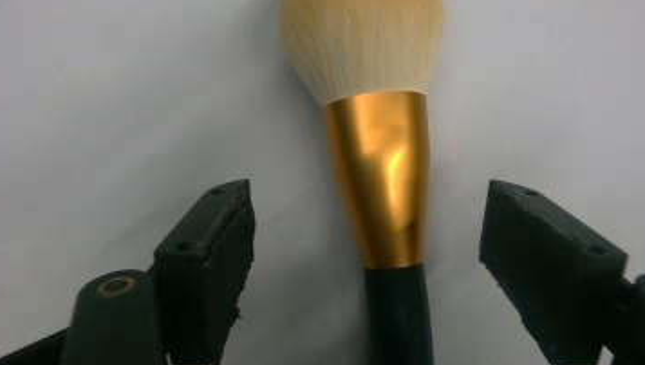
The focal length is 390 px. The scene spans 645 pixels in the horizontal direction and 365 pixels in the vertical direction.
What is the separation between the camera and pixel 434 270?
123 mm

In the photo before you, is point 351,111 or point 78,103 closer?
point 351,111

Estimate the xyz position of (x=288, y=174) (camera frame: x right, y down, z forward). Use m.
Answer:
(-0.011, -0.003, 0.127)

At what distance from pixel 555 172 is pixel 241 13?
0.116m

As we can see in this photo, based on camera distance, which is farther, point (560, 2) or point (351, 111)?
point (560, 2)

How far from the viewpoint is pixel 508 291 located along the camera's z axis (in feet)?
0.284

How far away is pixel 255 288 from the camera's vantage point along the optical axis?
0.409ft

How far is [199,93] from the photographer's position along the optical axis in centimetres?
13.0

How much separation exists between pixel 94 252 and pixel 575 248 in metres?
0.132

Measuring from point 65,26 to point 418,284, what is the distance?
0.462ft

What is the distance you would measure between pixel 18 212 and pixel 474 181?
0.148 metres

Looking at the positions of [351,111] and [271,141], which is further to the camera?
[271,141]

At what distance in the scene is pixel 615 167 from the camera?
0.406 ft

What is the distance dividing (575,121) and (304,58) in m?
0.091

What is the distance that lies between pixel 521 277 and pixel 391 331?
40mm

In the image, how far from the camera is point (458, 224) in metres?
0.124

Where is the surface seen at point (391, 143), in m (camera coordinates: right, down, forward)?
(0.018, -0.010, 0.104)

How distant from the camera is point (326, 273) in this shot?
124 mm

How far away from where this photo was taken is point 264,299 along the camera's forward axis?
4.89 inches

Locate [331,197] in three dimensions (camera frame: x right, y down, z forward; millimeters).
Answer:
(3, 5, 126)

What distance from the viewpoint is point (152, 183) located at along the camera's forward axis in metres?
0.128
